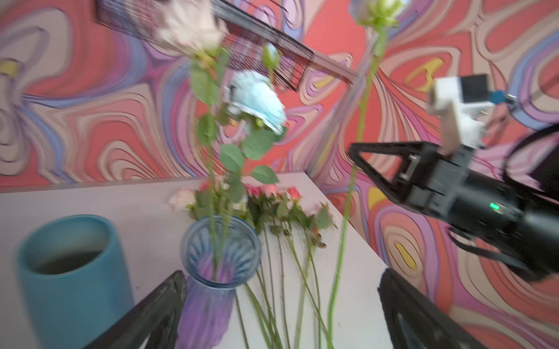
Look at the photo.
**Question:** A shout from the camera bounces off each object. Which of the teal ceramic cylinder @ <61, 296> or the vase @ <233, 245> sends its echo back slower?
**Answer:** the vase

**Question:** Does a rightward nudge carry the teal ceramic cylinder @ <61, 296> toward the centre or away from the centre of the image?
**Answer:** toward the centre

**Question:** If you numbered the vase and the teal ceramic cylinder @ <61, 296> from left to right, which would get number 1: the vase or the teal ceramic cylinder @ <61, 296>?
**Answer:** the teal ceramic cylinder

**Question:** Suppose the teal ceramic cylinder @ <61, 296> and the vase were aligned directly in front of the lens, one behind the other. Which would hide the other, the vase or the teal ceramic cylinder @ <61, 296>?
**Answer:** the teal ceramic cylinder

